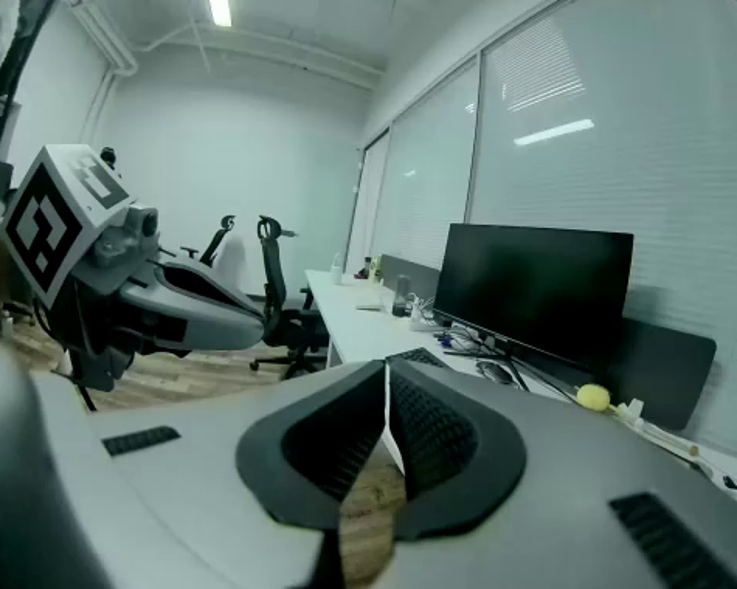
what is distance of the point at [311, 247] to the camera
Answer:
Around 3.22 metres
Estimate, in the real 3D scene, the distance from the point at [439, 326] to the point at [379, 217].
Answer:
Around 1.60 metres
Range to the point at [439, 326]?
Answer:
Around 1.02 metres
